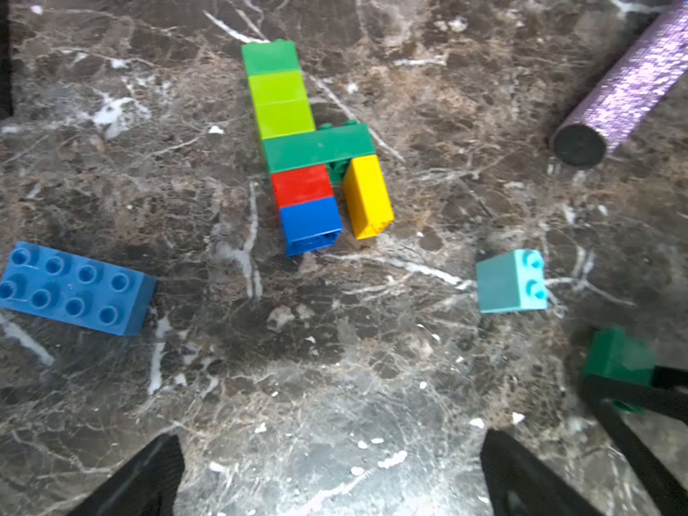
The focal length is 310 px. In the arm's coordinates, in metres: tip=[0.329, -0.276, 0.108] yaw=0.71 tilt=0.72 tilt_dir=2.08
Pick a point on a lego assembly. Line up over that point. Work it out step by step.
Lego assembly: at (314, 149)
Where the gripper would land: (301, 398)
Offset right in the picture ≈ 0.002 m
Offset up in the picture ≈ 0.130 m
Picture right, in the arm's axes = (cos(yaw), sin(yaw)) = (cos(0.71), sin(0.71)) = (0.758, 0.652)
Picture up, in the arm's axes = (-sin(yaw), cos(yaw)) = (-0.652, 0.758)
Move = offset right × picture right + offset up × picture up = 0.002 × (0.758, 0.652) + 0.130 × (-0.652, 0.758) = (-0.083, 0.100) m
Target = tip + move = (0.329, -0.276) + (-0.083, 0.100) = (0.246, -0.176) m
Length of the move = √((-0.083)² + 0.100²) = 0.130 m
Already lined up (within 0.02 m)? 0.130 ≥ 0.02, so no
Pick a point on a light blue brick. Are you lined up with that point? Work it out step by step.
Light blue brick: at (510, 284)
Where the gripper would land: (301, 398)
Offset right in the picture ≈ 0.118 m
Offset up in the picture ≈ 0.061 m
Picture right, in the arm's axes = (cos(yaw), sin(yaw)) = (cos(0.71), sin(0.71)) = (0.758, 0.652)
Picture up, in the arm's axes = (-sin(yaw), cos(yaw)) = (-0.652, 0.758)
Move = offset right × picture right + offset up × picture up = 0.118 × (0.758, 0.652) + 0.061 × (-0.652, 0.758) = (0.050, 0.123) m
Target = tip + move = (0.329, -0.276) + (0.050, 0.123) = (0.379, -0.153) m
Length of the move = √(0.050² + 0.123²) = 0.133 m
Lined up (within 0.02 m)? 0.133 ≥ 0.02, so no
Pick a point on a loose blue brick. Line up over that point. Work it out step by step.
Loose blue brick: at (74, 288)
Where the gripper would land: (301, 398)
Offset right in the picture ≈ -0.118 m
Offset up in the picture ≈ 0.054 m
Picture right, in the arm's axes = (cos(yaw), sin(yaw)) = (cos(0.71), sin(0.71)) = (0.758, 0.652)
Picture up, in the arm's axes = (-sin(yaw), cos(yaw)) = (-0.652, 0.758)
Move = offset right × picture right + offset up × picture up = -0.118 × (0.758, 0.652) + 0.054 × (-0.652, 0.758) = (-0.125, -0.036) m
Target = tip + move = (0.329, -0.276) + (-0.125, -0.036) = (0.204, -0.312) m
Length of the move = √((-0.125)² + (-0.036)²) = 0.130 m
Already lined up (within 0.02 m)? 0.130 ≥ 0.02, so no
